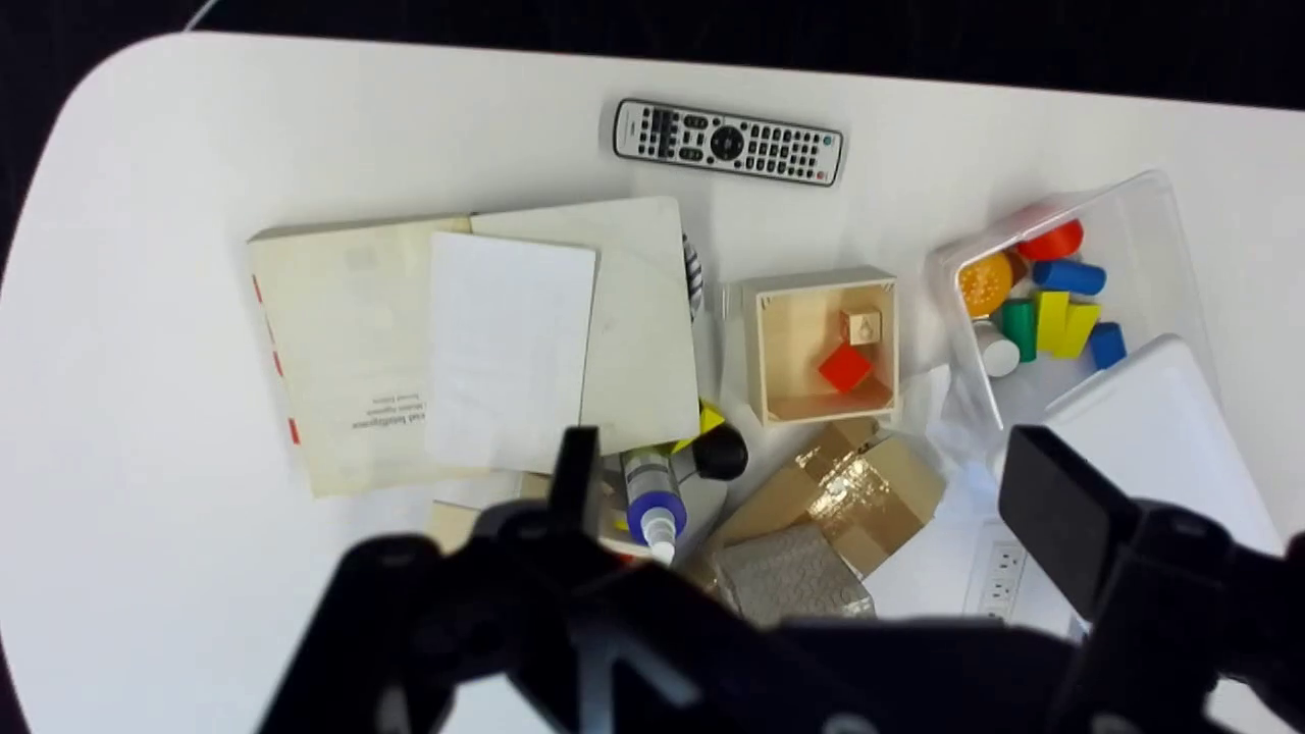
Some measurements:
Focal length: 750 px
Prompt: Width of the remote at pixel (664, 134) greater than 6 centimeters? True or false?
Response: False.

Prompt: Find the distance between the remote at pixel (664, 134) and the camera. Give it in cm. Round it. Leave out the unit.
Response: 66

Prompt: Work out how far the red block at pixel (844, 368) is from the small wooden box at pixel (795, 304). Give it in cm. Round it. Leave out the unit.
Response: 8

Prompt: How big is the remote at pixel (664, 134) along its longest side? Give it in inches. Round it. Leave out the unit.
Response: 8

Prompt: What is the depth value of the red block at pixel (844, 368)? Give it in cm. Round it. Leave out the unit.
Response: 73

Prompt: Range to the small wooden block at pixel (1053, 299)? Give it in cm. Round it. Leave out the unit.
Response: 74

